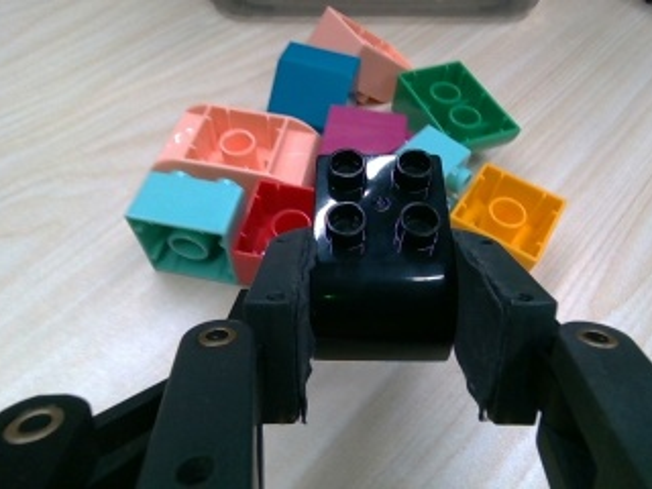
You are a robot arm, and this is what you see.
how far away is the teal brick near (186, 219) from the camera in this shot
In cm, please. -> Close to 13cm.
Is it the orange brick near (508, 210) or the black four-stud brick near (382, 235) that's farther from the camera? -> The orange brick is further away.
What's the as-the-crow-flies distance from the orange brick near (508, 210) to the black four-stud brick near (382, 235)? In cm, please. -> Around 7cm, point to point.
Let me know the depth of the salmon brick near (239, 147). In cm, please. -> Maybe 17cm.
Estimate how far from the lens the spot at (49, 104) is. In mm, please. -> I'd say 208mm.
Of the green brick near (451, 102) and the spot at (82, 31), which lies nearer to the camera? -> Should be the green brick near (451, 102).
